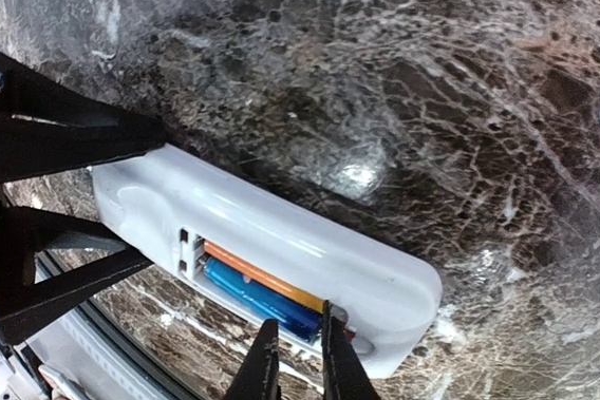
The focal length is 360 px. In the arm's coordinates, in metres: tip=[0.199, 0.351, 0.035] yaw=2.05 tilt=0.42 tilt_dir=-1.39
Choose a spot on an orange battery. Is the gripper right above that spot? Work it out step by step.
Orange battery: at (305, 299)
Going straight down, the gripper lands at: (330, 283)
Error right in the picture ~ -0.002 m
Error up in the picture ~ 0.008 m, ignoring height (the point only appears below the landing spot because of the viewpoint)
Picture right, in the arm's axes = (cos(yaw), sin(yaw)) = (cos(2.05), sin(2.05)) = (-0.461, 0.887)
Picture up, in the arm's axes = (-sin(yaw), cos(yaw)) = (-0.887, -0.461)
Move = error right * picture right + error up * picture up = -0.002 * (-0.461, 0.887) + 0.008 * (-0.887, -0.461) = (-0.006, -0.005) m
Goal = tip + move = (0.199, 0.351) + (-0.006, -0.005) = (0.193, 0.346) m
Distance to move = sqrt((-0.006)**2 + (-0.005)**2) = 0.008 m
Lined up (within 0.02 m)? 0.008 < 0.02, so yes
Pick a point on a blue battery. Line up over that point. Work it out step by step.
Blue battery: at (284, 306)
Going straight down, the gripper lands at: (330, 283)
Error right in the picture ~ -0.008 m
Error up in the picture ~ 0.002 m
Picture right, in the arm's axes = (cos(yaw), sin(yaw)) = (cos(2.05), sin(2.05)) = (-0.461, 0.887)
Picture up, in the arm's axes = (-sin(yaw), cos(yaw)) = (-0.887, -0.461)
Move = error right * picture right + error up * picture up = -0.008 * (-0.461, 0.887) + 0.002 * (-0.887, -0.461) = (0.002, -0.008) m
Goal = tip + move = (0.199, 0.351) + (0.002, -0.008) = (0.201, 0.343) m
Distance to move = sqrt(0.002**2 + (-0.008)**2) = 0.008 m
Lined up to begin with (within 0.02 m)? 0.008 < 0.02, so yes
